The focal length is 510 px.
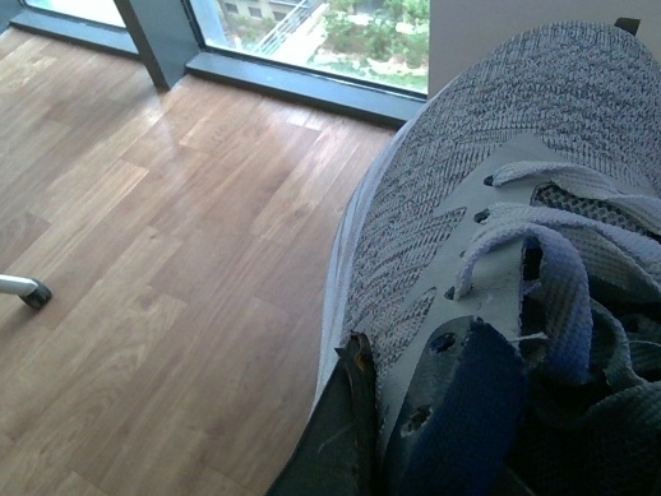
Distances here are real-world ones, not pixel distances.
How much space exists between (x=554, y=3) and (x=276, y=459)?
0.704 m

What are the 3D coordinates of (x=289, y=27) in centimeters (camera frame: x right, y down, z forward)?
(-10.6, -56.5, 128.9)

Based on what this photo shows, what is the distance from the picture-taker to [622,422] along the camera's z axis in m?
0.079

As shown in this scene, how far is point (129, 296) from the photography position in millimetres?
1013

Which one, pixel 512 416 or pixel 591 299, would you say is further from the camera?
pixel 591 299

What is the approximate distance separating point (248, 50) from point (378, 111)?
470 mm

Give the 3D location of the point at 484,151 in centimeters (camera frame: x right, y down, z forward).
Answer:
(4.0, -2.5, 13.1)

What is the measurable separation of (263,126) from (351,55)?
11.06 inches

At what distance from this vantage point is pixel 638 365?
8.9 centimetres

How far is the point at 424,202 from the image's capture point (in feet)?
0.414

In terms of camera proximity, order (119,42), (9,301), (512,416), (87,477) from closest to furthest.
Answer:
(512,416)
(87,477)
(9,301)
(119,42)

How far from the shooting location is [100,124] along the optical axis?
1385 mm

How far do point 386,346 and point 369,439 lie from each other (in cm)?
2.6

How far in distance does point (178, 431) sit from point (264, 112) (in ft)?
2.673

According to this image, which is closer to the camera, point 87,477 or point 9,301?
point 87,477

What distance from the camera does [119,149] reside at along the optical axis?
1.302 metres

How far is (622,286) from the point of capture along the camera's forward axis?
0.094 m

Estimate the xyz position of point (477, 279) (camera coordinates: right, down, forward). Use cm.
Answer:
(2.5, 0.5, 8.7)

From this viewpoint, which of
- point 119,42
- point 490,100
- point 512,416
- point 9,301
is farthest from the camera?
point 119,42

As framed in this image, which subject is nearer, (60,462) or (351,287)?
(351,287)

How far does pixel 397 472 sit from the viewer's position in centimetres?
6.8

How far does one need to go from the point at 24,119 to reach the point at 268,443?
4.032 feet

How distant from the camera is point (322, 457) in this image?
0.066m
